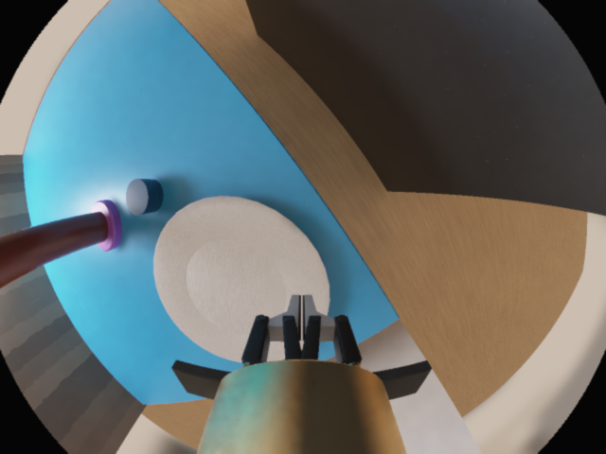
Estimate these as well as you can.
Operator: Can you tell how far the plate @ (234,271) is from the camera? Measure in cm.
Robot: 24.7 cm.
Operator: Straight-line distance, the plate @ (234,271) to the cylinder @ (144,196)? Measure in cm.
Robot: 15.6 cm.
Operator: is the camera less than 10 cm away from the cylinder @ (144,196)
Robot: No.
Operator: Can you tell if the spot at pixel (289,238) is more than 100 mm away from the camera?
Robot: Yes.
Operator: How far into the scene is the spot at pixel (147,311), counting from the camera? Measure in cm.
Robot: 27.2 cm.
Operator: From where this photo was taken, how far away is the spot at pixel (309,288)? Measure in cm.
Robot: 24.0 cm.
